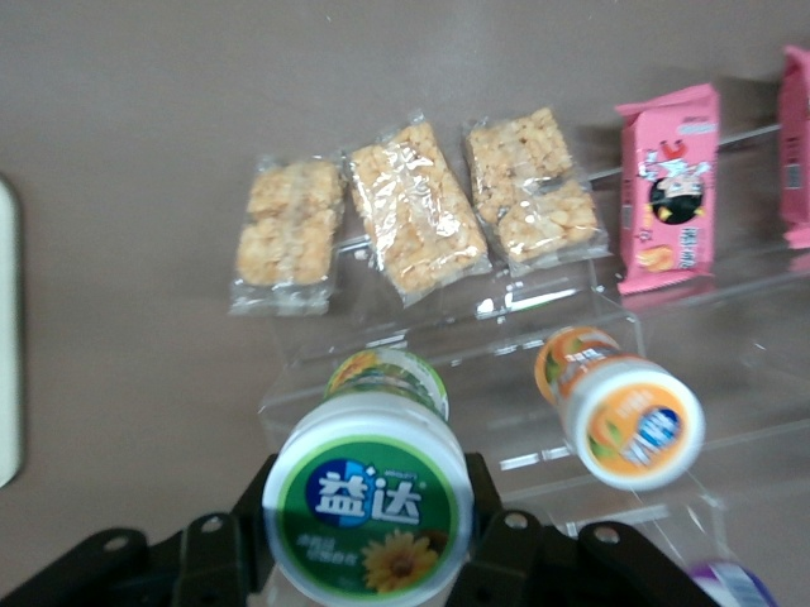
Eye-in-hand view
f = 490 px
[request] Someone directly in front of the camera, looking back at it, wants to face the orange-lidded canister. Should they turn left or right?
[reply] Left.
[request] Seen through the back of a slide of this image, which side holds the orange-lidded canister, left or right?
[reply] Left.
